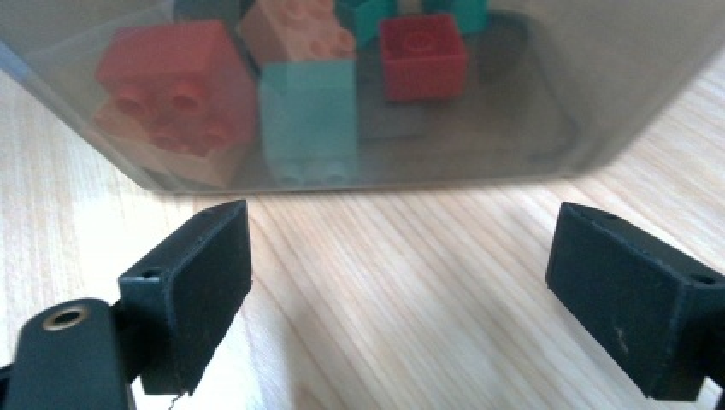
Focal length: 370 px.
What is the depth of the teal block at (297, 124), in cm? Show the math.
Physical span ~ 2.8 cm
Endpoints: (262, 126), (356, 121)
Span in pixels = sqrt((356 - 262)**2 + (126 - 121)**2) = 94 px
Depth = focal length * physical span / span in pixels = 370 * 2.8 / 94 = 11.0 cm
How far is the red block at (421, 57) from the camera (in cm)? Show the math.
Physical span ~ 2.0 cm
Endpoints: (383, 60), (465, 54)
Span in pixels = sqrt((465 - 383)**2 + (60 - 54)**2) = 82 px
Depth = focal length * physical span / span in pixels = 370 * 2.0 / 82 = 9.0 cm
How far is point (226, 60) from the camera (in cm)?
9.1
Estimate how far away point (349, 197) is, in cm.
14.1
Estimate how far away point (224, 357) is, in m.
0.109
